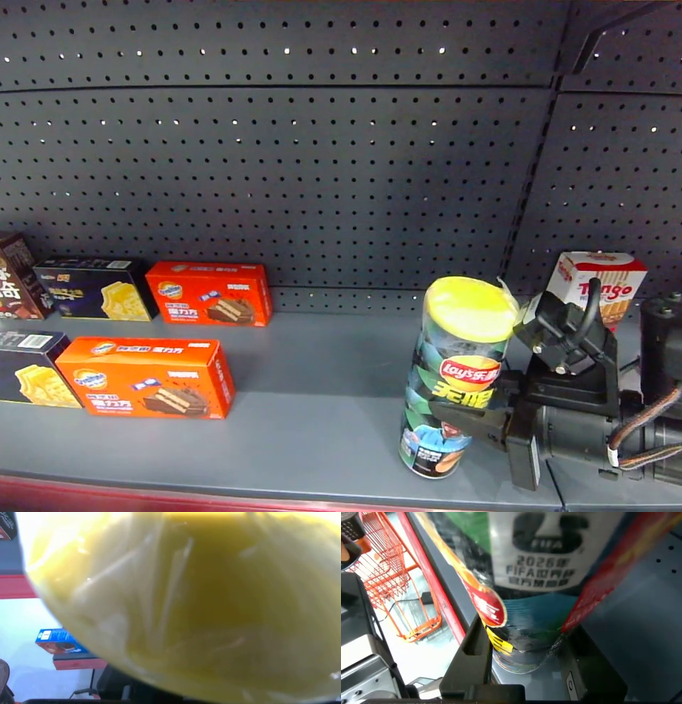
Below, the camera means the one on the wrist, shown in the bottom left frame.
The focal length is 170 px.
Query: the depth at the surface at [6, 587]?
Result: 27.1cm.
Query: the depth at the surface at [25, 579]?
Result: 26.4cm.
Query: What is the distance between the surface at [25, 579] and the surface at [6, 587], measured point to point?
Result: 3.9cm.
